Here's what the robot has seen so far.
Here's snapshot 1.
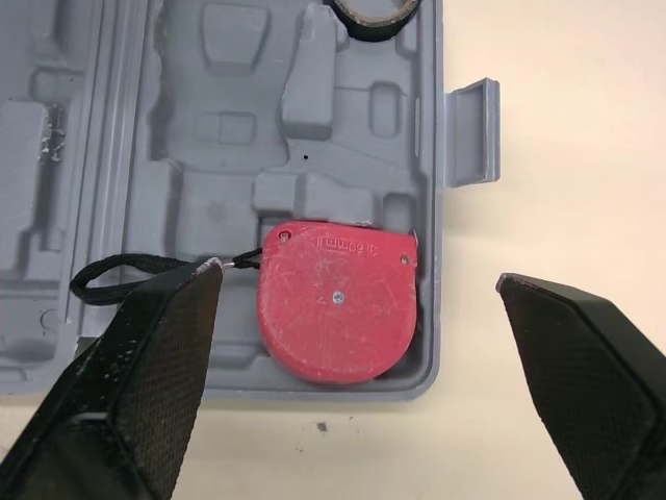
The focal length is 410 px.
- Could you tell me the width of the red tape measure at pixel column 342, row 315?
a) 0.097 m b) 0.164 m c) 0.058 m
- c)
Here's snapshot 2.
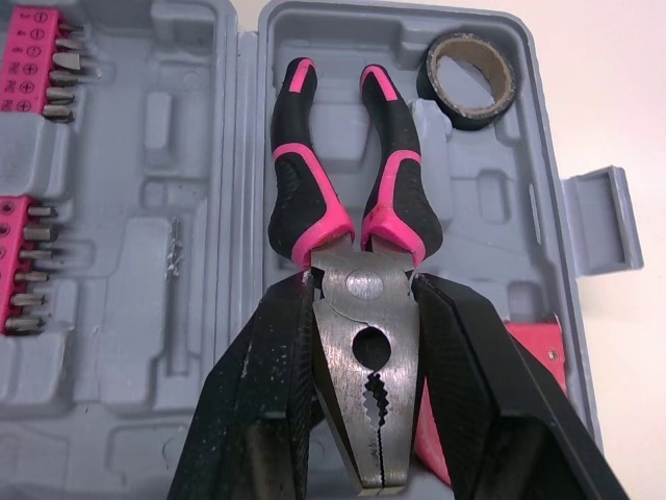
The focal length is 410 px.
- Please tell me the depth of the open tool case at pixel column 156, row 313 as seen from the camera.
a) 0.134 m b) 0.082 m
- a)
